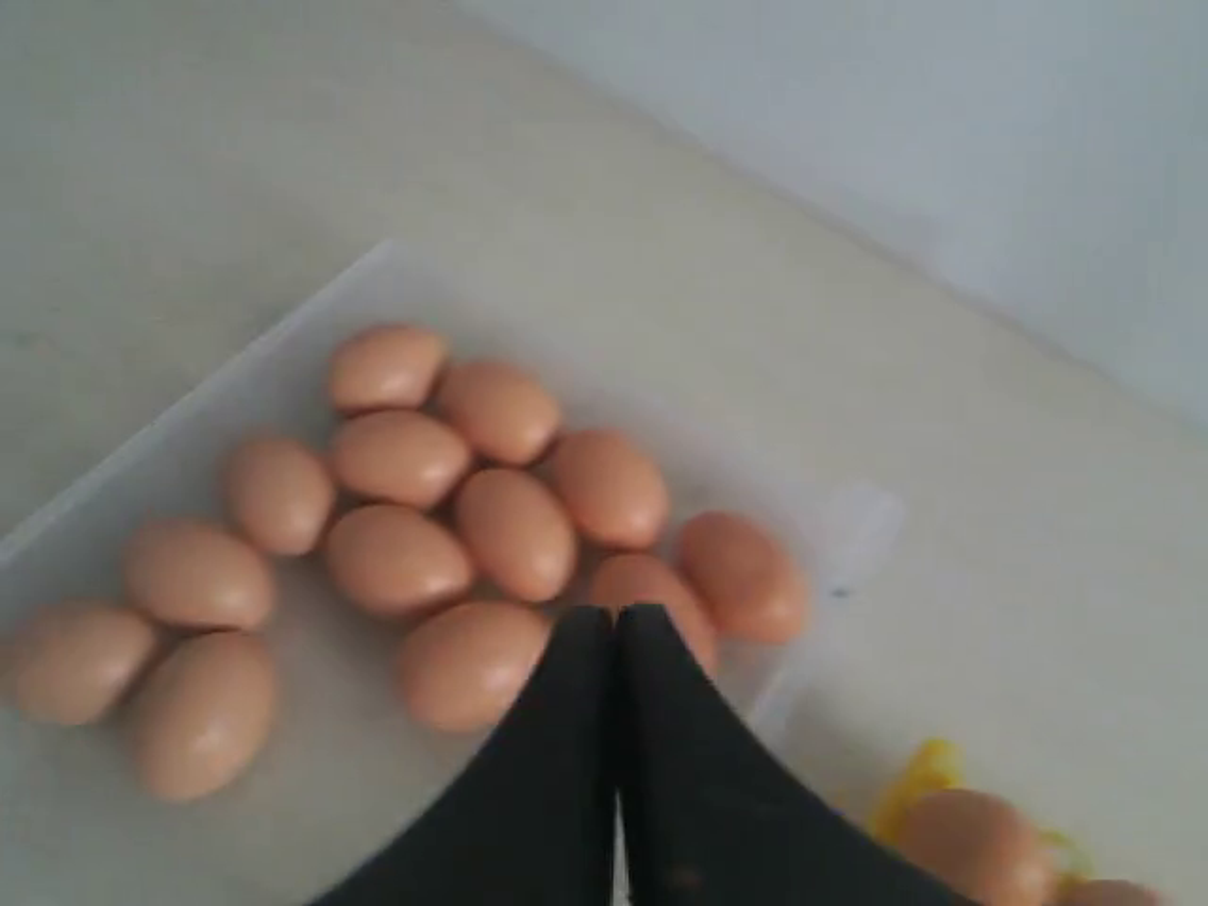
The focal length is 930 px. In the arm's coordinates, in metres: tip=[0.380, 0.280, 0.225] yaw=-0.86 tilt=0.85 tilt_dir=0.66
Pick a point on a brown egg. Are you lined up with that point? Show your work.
Brown egg: pixel (208, 706)
Where the gripper would land if lowered vertically: (545, 830)
Gap right in the picture ≈ -0.114 m
Gap up in the picture ≈ 0.032 m
Picture right, in the arm's axes = (cos(yaw), sin(yaw)) = (cos(-0.86), sin(-0.86)) = (0.652, -0.758)
Picture up, in the arm's axes = (-sin(yaw), cos(yaw)) = (0.758, 0.652)
Move = gap right × picture right + gap up × picture up = -0.114 × (0.652, -0.758) + 0.032 × (0.758, 0.652) = (-0.050, 0.107) m
New position = tip + move = (0.380, 0.280) + (-0.050, 0.107) = (0.330, 0.387) m
Length of the move = √((-0.050)² + 0.107²) = 0.118 m
Lined up (within 0.02 m)? 0.118 ≥ 0.02, so no
